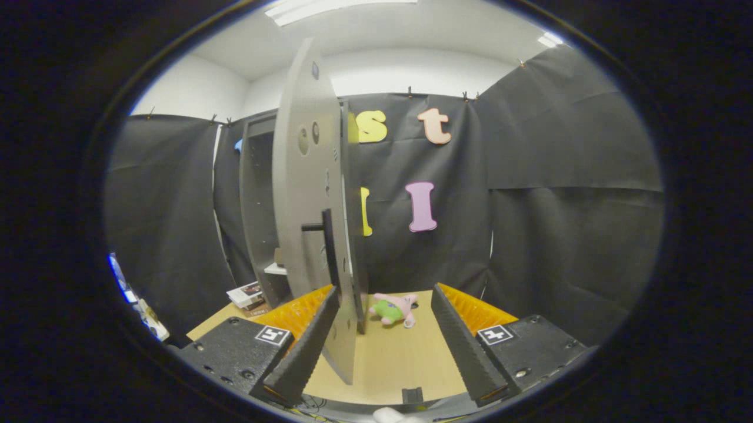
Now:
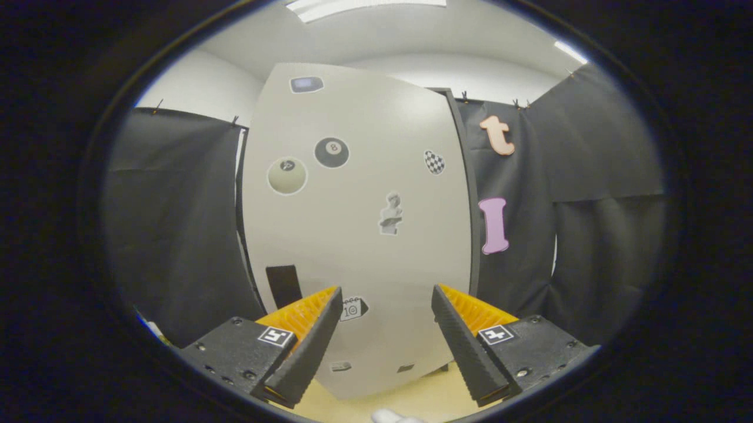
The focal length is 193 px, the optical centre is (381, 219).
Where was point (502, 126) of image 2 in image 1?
[441, 117]
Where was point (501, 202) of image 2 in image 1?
[428, 186]
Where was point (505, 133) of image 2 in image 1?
[443, 123]
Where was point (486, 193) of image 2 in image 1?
[414, 178]
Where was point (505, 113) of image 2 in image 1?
[449, 105]
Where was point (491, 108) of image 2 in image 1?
[434, 101]
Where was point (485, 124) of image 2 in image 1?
[423, 116]
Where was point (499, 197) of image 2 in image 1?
[427, 181]
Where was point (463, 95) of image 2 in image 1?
[408, 90]
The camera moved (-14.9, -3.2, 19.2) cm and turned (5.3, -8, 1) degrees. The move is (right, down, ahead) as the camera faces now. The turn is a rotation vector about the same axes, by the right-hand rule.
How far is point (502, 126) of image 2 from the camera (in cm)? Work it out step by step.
In image 1: (441, 117)
Lens distortion: too large to triangulate
Depth ~ 70.7 cm
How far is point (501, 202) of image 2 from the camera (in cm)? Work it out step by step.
In image 1: (428, 186)
Lens distortion: too large to triangulate
Depth ~ 74.9 cm
